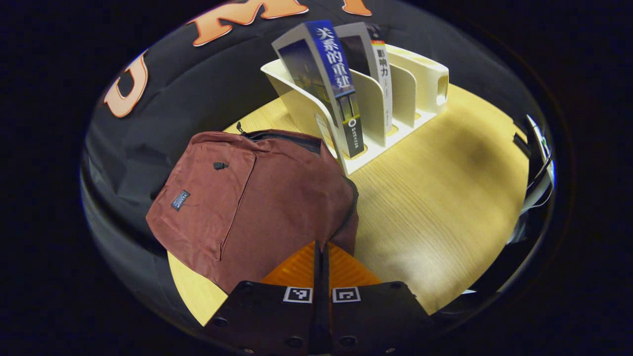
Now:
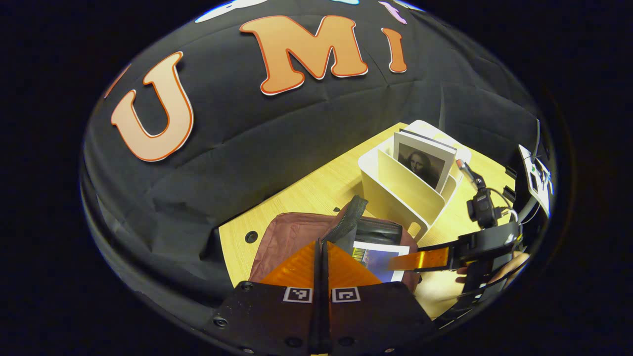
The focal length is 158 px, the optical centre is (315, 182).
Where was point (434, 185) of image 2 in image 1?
[366, 71]
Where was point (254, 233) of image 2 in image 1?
hidden
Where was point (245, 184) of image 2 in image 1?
[189, 120]
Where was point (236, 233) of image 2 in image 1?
hidden
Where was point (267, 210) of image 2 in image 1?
hidden
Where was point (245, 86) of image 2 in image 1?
[182, 44]
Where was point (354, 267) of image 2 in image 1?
on the gripper
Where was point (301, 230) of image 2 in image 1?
[206, 149]
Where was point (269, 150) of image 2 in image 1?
[205, 85]
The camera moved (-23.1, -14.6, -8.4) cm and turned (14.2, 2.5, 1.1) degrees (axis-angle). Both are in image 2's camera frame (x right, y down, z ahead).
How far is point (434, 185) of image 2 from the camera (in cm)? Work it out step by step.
Match in image 1: (366, 71)
Lens distortion: too large to triangulate
Estimated depth ≈ 31.0 cm
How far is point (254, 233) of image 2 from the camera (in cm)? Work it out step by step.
Match in image 1: hidden, so can't triangulate
Estimated depth ≈ 50.6 cm
